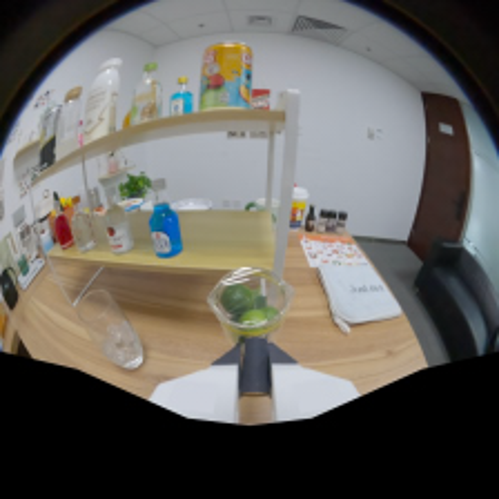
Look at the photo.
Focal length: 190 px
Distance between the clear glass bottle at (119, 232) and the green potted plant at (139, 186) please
1335 millimeters.
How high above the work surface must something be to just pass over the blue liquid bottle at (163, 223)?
229 millimeters.
